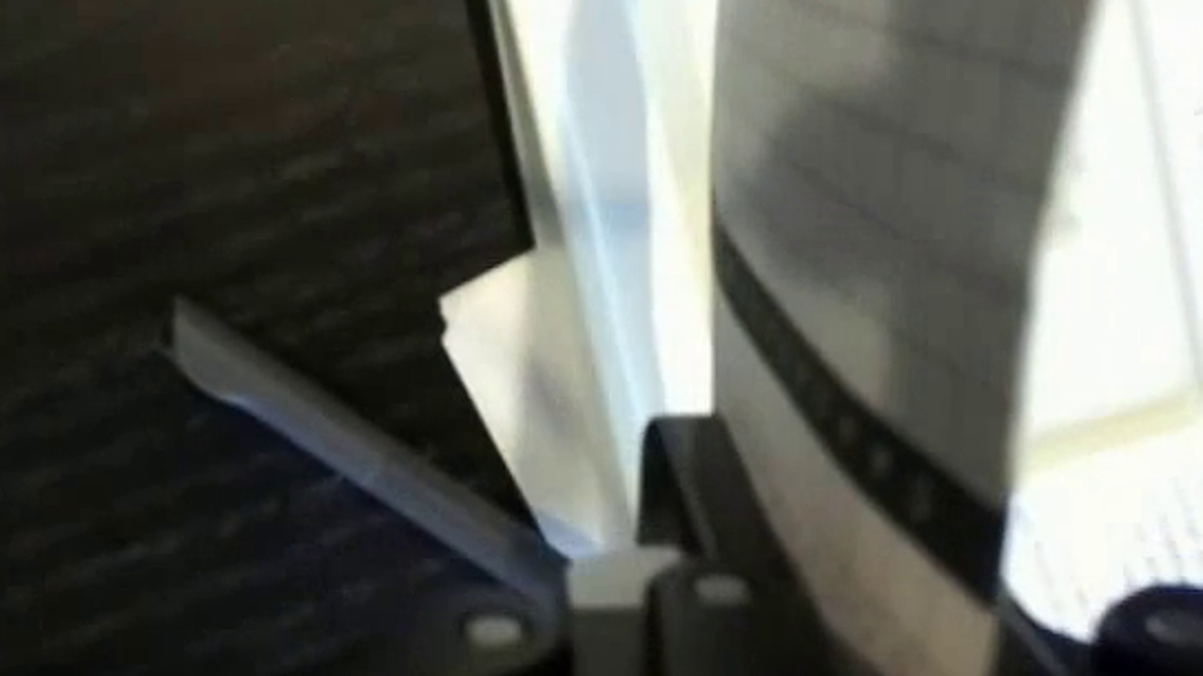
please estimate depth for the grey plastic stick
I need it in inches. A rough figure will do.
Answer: 9in.
